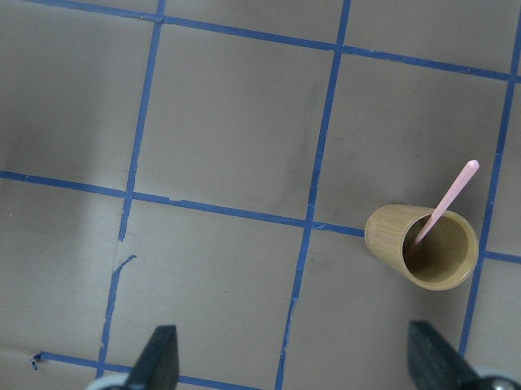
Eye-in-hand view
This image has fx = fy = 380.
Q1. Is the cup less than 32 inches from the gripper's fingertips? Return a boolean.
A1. true

